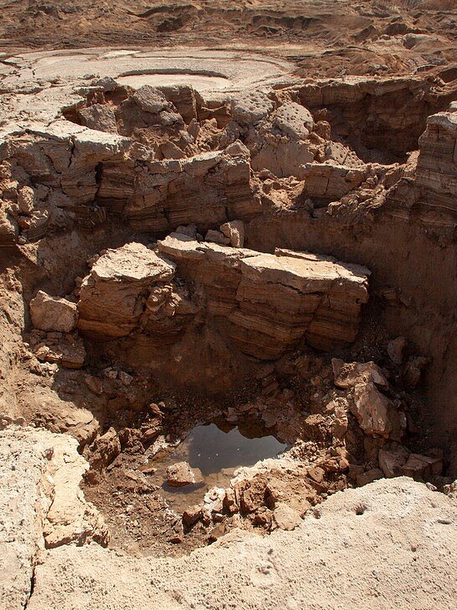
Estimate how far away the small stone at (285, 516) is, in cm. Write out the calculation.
Edge pixels: (272, 516), (301, 516)
Real span ≈ 30.4 cm
Span in pixels = 301 - 272 = 29 px
Focal length ≈ 530 px
Depth = focal length × real span / span in pixels = 530 × 30.4 / 29 = 555.6 cm
